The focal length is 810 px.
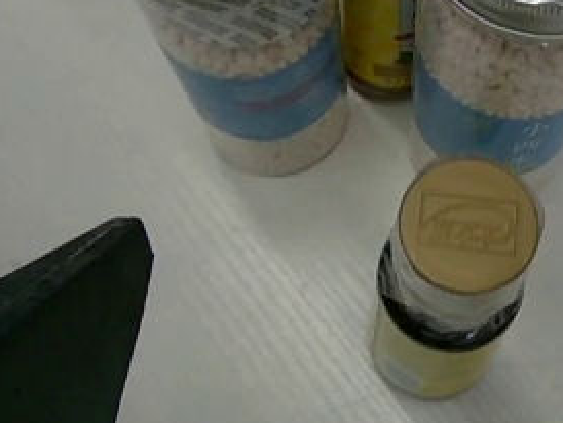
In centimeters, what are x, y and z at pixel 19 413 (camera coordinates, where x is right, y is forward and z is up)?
(-3.2, 10.5, -2.4)

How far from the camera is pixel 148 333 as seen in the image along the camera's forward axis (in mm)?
308

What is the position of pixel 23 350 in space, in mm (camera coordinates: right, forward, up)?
(-31, 106, -17)

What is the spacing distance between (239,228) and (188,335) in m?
0.043

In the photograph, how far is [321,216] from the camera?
31.4 centimetres

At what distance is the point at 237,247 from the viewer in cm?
31.4

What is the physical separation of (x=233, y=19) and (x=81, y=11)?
16.9cm

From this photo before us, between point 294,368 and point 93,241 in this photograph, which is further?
point 294,368

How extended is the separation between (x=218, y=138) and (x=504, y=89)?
117 millimetres

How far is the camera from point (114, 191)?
12.82 inches

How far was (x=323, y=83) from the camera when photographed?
0.265 metres

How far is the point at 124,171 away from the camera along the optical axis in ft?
1.076

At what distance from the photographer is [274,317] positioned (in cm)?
30.5

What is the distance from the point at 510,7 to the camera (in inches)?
6.89

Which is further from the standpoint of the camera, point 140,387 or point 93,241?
point 140,387

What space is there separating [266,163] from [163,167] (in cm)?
4.6

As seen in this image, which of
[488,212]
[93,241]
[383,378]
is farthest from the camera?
[383,378]

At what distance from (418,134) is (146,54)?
127 millimetres

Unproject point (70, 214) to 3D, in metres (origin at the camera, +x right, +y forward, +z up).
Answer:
(-0.081, 0.325, 0.000)

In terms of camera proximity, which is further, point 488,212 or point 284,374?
point 284,374

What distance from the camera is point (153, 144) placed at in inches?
12.99

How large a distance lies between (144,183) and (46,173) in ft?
0.131

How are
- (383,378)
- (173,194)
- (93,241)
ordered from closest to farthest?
(93,241), (383,378), (173,194)
